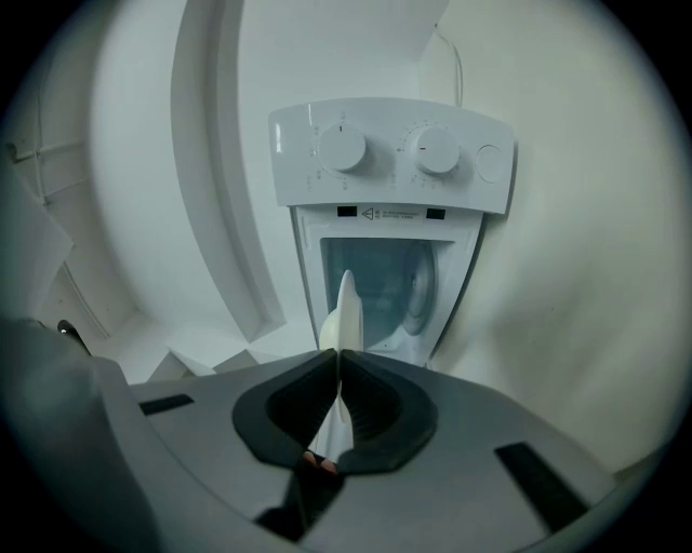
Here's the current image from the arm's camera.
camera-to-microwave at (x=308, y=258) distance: 220 mm.
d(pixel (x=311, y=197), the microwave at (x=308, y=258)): 92 mm.
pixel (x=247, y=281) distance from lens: 714 mm.
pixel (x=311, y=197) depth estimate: 146 mm.
